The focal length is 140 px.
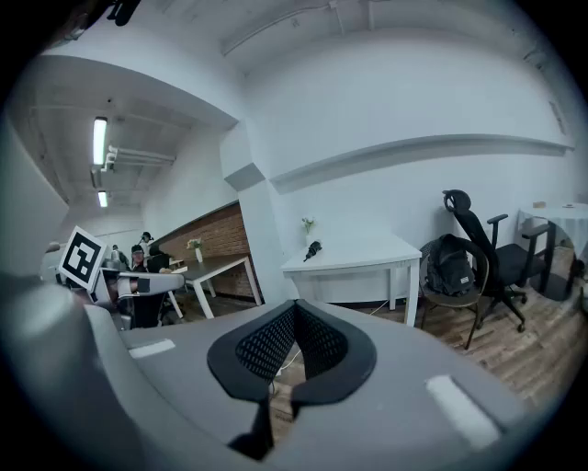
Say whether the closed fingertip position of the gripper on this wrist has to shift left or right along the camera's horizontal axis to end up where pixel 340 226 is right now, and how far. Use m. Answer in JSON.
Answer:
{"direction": "right", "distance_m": 0.418}

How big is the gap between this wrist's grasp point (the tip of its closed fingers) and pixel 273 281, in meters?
1.396

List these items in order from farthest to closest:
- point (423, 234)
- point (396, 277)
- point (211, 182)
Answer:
point (211, 182) → point (396, 277) → point (423, 234)

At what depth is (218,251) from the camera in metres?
2.024

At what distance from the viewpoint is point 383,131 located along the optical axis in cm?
82.3

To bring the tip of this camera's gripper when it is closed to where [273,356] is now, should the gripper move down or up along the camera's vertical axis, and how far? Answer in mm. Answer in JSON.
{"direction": "down", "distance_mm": 30}

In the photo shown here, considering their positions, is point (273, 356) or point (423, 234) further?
point (423, 234)

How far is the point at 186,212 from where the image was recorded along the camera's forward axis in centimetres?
205.0

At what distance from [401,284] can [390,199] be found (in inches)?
31.43

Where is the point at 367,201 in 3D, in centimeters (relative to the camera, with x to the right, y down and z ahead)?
(62.0, -27.2, 110.9)

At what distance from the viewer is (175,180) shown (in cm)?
214.4

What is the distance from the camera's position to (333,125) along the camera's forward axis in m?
0.965

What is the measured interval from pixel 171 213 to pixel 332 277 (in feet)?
10.801

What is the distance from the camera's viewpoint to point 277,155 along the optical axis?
1205mm

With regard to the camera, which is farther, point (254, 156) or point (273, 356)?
point (254, 156)

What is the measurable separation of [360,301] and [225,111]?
225.3 centimetres

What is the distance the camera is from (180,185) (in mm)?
2066

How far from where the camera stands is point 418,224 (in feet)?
3.131

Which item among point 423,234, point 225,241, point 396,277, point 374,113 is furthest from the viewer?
point 225,241

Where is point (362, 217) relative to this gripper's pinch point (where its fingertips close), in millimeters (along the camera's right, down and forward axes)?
(595, -192, 1038)

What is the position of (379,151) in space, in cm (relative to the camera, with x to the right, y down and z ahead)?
(73.0, -70.9, 99.0)

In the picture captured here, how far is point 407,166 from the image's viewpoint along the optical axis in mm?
918

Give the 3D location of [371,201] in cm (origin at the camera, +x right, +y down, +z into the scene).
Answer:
(65.6, -27.8, 109.2)

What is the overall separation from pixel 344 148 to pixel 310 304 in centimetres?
119.6

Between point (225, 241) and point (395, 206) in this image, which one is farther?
point (225, 241)

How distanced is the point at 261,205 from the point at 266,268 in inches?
25.32

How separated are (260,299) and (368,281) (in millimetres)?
1408
